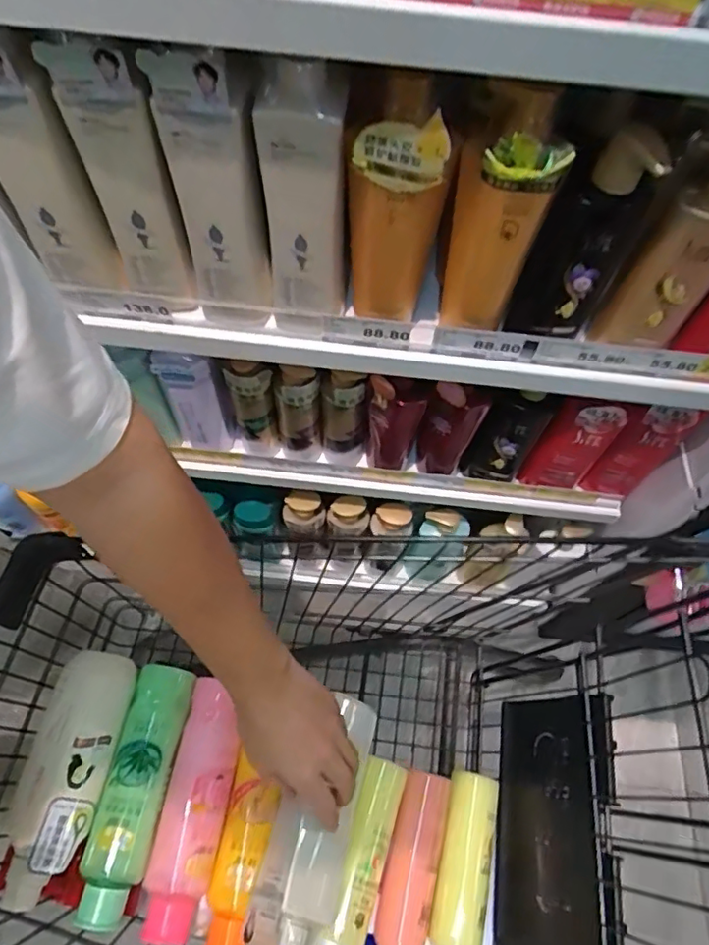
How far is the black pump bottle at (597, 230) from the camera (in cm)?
49.4
